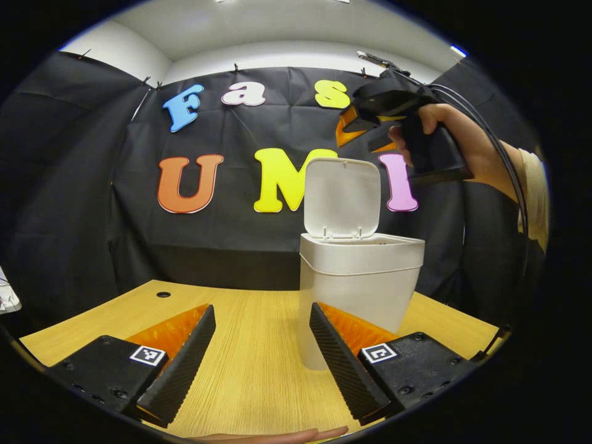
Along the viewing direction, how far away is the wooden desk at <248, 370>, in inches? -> 10 in.
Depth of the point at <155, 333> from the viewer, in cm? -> Looks like 7 cm.
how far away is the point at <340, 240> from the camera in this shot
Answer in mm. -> Around 413 mm.
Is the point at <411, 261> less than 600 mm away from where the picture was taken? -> Yep.
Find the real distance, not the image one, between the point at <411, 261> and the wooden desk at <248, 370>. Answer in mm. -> approx 336 mm
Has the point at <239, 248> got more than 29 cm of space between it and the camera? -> Yep.
